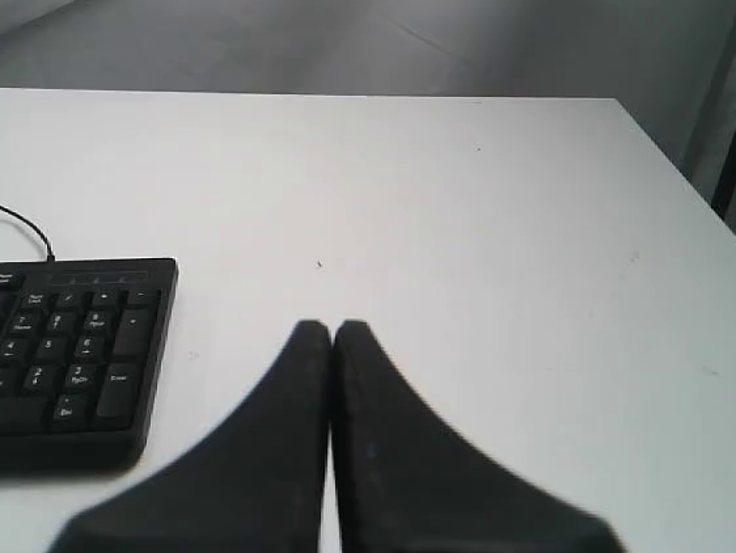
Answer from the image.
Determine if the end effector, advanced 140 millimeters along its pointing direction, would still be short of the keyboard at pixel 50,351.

Yes

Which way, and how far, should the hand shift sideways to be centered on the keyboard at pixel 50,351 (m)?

Close to 0.137 meters left.

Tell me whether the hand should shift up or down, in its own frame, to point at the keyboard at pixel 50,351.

The gripper should go down.

